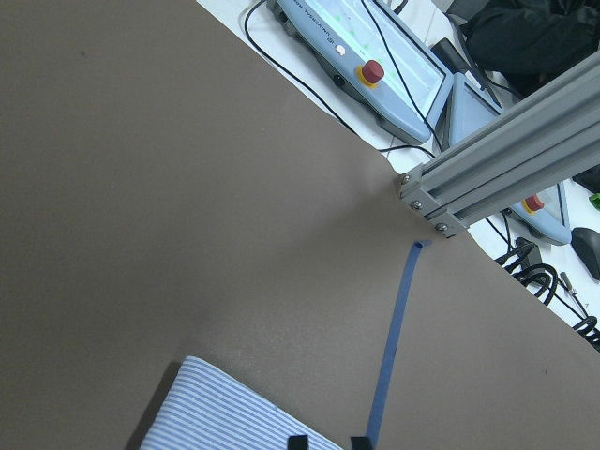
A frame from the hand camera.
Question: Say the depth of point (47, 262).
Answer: Approximately 208 millimetres

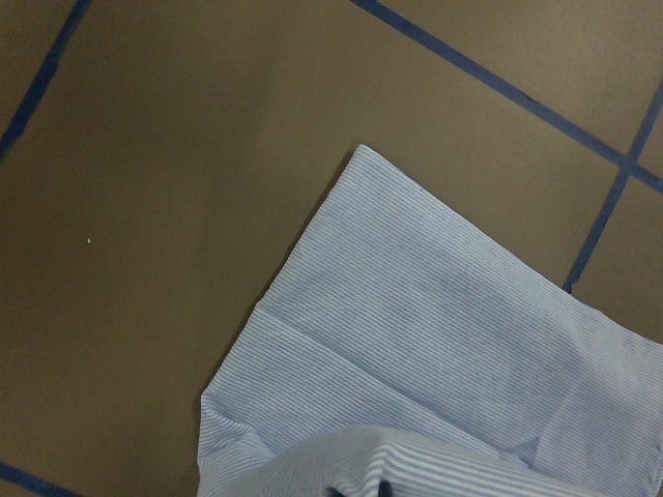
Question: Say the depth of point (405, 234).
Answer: Approximately 349 millimetres

